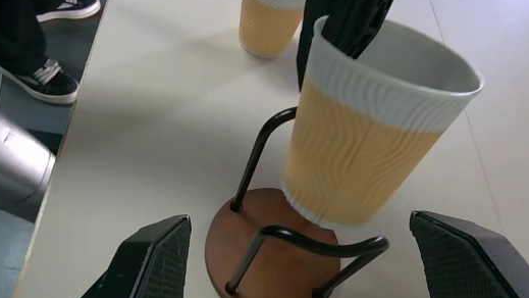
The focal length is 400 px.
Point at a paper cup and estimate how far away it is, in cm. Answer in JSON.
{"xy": [372, 112], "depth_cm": 15.8}
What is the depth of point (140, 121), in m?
0.34
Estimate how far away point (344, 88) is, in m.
0.16
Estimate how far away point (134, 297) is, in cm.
6.7
